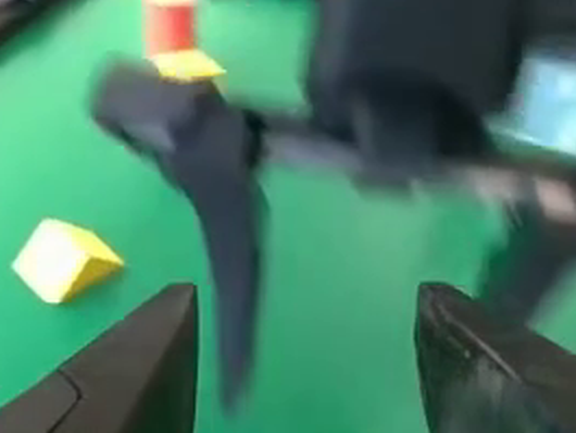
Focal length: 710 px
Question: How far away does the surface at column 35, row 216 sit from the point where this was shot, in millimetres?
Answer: Around 364mm.

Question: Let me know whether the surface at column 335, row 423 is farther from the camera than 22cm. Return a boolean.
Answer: True

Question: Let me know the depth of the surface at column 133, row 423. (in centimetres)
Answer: Around 6.5cm.

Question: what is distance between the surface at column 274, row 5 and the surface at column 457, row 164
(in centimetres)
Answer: Around 40.9cm.

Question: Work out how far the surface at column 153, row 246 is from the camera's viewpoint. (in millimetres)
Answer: Around 357mm.

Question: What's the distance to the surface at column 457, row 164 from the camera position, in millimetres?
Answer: Around 208mm.

